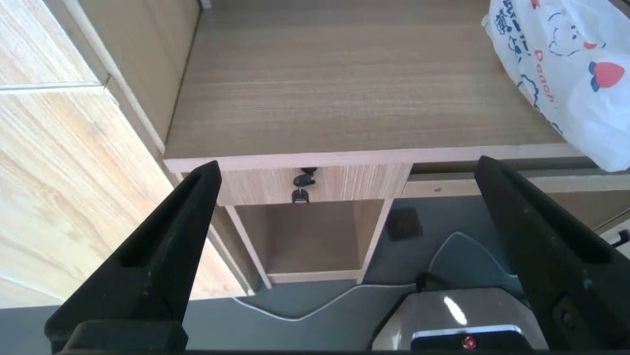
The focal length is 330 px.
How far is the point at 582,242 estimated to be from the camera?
0.088 m

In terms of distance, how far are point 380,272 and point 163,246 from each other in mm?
1008

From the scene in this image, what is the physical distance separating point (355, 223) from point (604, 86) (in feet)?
2.352

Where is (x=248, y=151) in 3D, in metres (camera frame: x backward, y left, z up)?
(-0.399, 0.080, 0.030)

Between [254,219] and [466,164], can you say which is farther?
[254,219]

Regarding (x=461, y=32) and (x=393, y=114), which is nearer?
(x=393, y=114)

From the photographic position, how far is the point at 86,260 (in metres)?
0.659

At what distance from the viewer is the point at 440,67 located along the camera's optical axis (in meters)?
0.491

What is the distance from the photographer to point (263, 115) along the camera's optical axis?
0.432 m

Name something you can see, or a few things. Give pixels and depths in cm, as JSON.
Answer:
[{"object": "bag", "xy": [566, 68], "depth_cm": 35.5}]

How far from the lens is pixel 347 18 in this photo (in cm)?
56.1

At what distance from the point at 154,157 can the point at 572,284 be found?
0.407 m

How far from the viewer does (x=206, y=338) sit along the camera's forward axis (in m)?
0.923

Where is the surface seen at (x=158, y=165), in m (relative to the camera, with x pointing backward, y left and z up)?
(-0.404, 0.191, 0.014)

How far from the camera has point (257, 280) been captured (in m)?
0.962

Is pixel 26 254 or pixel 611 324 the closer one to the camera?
pixel 611 324

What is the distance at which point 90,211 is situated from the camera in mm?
494

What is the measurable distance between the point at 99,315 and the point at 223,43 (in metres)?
0.516
